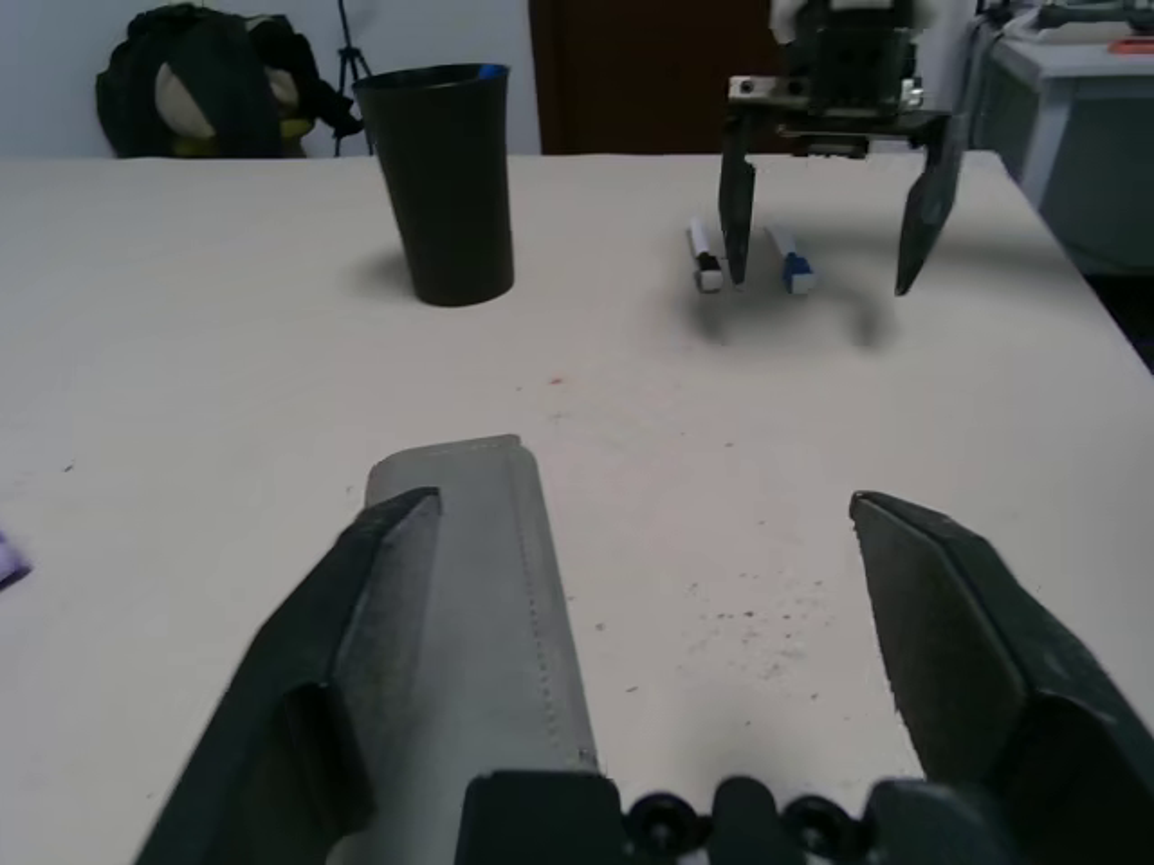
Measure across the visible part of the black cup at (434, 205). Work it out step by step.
Physical size ≈ 13.3 cm
Opposite edges: (430, 67), (437, 303)
Apparent size = sqrt((437 - 430)^2 + (303 - 67)^2) = 236 px
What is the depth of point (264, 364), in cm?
35.8
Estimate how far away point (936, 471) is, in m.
0.249
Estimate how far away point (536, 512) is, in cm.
21.4
